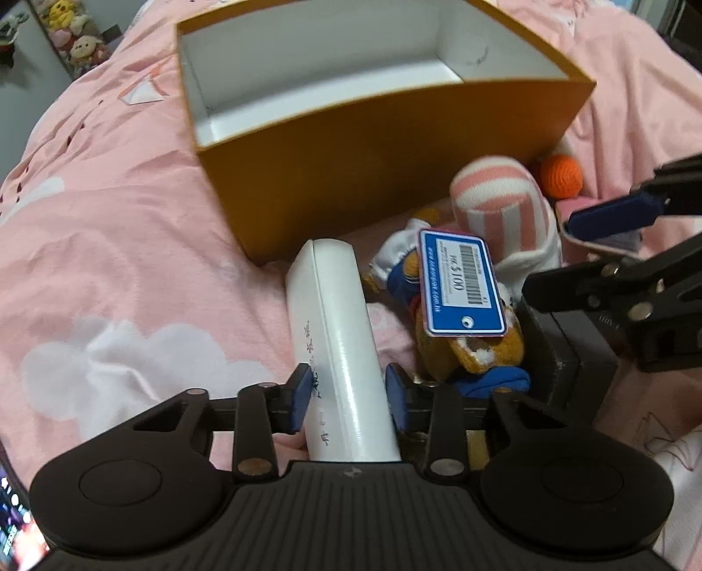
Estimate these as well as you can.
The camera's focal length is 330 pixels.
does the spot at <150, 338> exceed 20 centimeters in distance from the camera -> no
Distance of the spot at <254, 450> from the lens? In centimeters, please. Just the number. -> 6.5
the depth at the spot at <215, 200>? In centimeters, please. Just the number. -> 22.9
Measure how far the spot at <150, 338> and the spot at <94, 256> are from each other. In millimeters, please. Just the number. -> 73
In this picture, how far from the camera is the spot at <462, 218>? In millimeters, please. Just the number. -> 168
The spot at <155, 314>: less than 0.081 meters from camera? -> no
